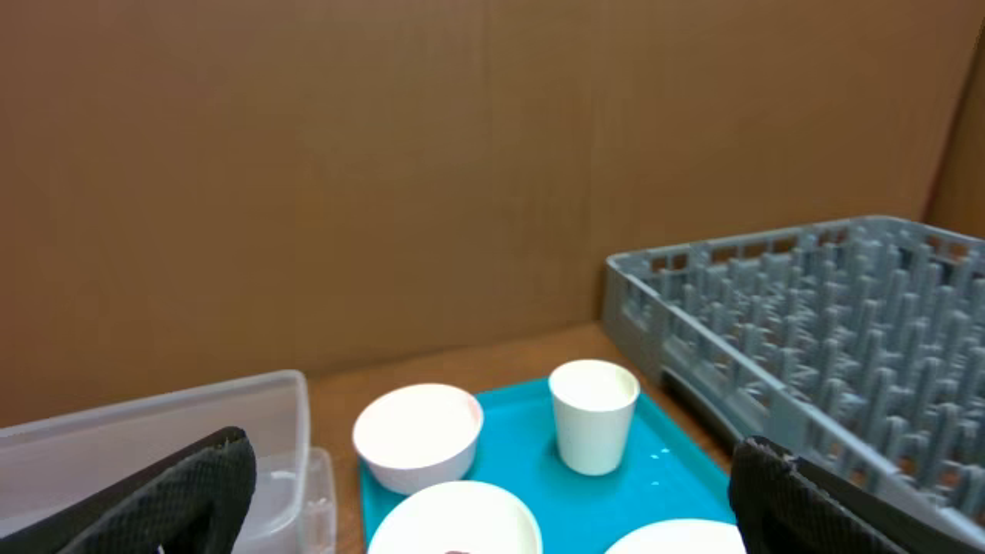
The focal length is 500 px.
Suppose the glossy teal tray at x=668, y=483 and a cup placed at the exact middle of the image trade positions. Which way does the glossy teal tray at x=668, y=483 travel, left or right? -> left
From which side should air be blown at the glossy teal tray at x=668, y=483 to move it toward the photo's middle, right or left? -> right
